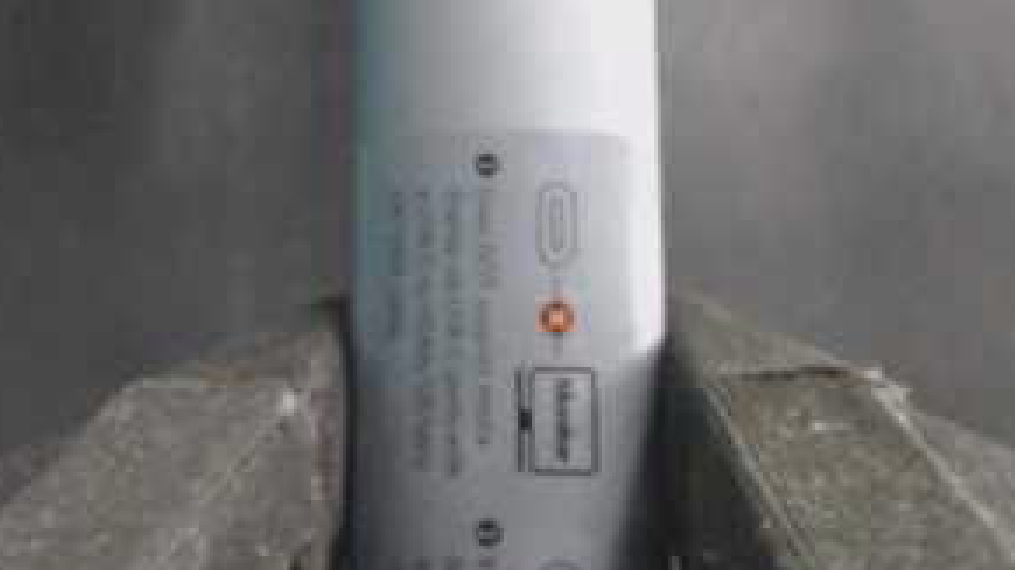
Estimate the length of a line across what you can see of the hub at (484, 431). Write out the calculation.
Real size: about 1.9 cm
Opposite edges: (351, 431), (649, 431)
Size in pixels = 649 - 351 = 298 px
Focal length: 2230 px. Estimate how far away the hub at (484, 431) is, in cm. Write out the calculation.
Depth = focal length * real size / size in pixels = 2230 * 1.9 / 298 = 14.2 cm
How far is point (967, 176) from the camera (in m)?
0.277
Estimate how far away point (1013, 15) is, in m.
0.278
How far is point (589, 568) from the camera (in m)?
0.138
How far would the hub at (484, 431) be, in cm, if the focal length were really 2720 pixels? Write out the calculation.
Depth = focal length * real size / size in pixels = 2720 * 1.9 / 298 = 17.3 cm
